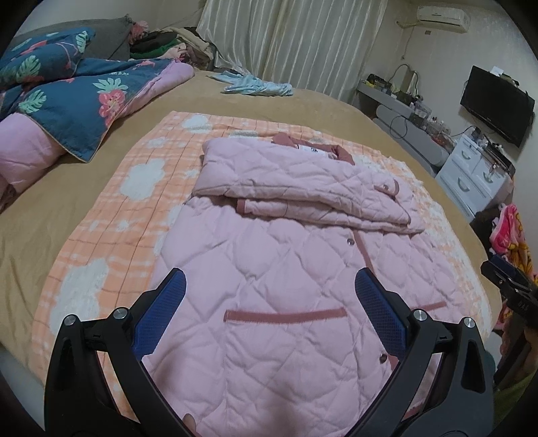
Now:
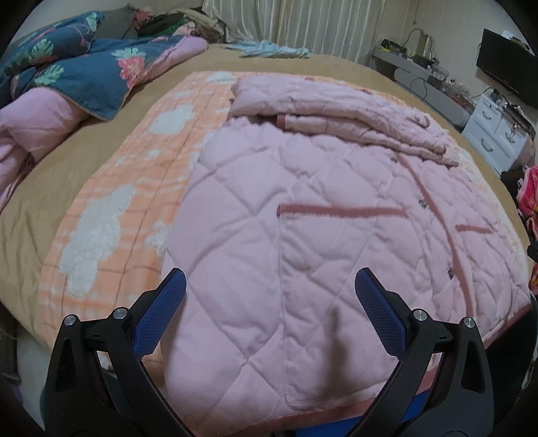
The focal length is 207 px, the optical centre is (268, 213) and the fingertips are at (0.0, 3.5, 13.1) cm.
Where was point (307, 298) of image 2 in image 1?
[242, 387]
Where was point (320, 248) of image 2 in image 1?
[255, 353]
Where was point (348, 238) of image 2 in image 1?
[280, 345]
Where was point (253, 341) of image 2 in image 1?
[204, 410]
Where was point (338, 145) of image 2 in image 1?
[294, 232]
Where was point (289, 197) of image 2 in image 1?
[235, 303]
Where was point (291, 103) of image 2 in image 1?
[252, 187]
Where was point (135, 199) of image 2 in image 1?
[108, 278]
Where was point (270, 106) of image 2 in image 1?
[231, 190]
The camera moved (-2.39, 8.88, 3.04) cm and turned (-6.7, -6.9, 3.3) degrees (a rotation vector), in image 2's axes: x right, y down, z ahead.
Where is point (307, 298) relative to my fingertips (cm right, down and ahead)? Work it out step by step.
In image 1: (242, 387)
Lens distortion: too large to triangulate
Depth by eye ≈ 13.7 cm
Right of the camera ≈ 2.8 cm
Down from the camera ≈ 6.0 cm
From the fingertips = (right, down, depth) - fingertips = (2.8, 6.0, 13.7) - (0.0, 3.5, 13.1) = (2.8, 2.5, 0.6) cm
Would closing now pinch that exact spot? no
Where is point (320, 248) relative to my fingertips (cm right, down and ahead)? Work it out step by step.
In image 1: (255, 353)
Lens distortion: too large to triangulate
Depth by eye ≈ 15.6 cm
Right of the camera = (x - centre x) * depth / focal length = (320 - 268) * 15.6 / 207 = 3.9 cm
Down from the camera = (y - centre y) * depth / focal length = (248 - 213) * 15.6 / 207 = 2.6 cm
From the fingertips = (right, down, depth) - fingertips = (3.9, 2.6, 15.6) - (0.0, 3.5, 13.1) = (3.9, -0.9, 2.5) cm
Would closing now pinch that exact spot? no
